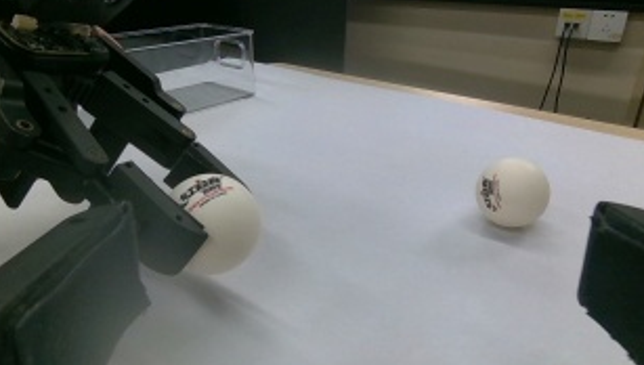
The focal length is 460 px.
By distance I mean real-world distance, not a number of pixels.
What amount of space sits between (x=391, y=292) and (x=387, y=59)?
67.36 inches

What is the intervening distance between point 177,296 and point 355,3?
1.809m

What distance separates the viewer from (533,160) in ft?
1.154

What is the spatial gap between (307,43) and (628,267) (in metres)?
1.230

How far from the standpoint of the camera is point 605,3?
1276mm

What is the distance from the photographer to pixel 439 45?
1.654 metres

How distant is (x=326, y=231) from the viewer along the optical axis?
0.266m

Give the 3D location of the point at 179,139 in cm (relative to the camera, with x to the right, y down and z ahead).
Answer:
(-6.5, -2.0, 20.6)

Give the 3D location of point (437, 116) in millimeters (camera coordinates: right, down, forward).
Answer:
(112, -64, 447)

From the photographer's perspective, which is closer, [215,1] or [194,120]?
[194,120]

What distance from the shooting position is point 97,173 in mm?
151

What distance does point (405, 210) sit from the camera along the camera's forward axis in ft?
0.940

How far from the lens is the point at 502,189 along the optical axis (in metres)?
0.248

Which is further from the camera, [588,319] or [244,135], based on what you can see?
[244,135]

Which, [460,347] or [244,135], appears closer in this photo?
[460,347]

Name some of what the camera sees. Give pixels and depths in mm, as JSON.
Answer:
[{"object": "ball", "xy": [217, 223], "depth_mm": 165}]

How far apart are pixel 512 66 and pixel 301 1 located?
765mm

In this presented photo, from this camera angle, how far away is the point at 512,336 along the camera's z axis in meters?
0.191
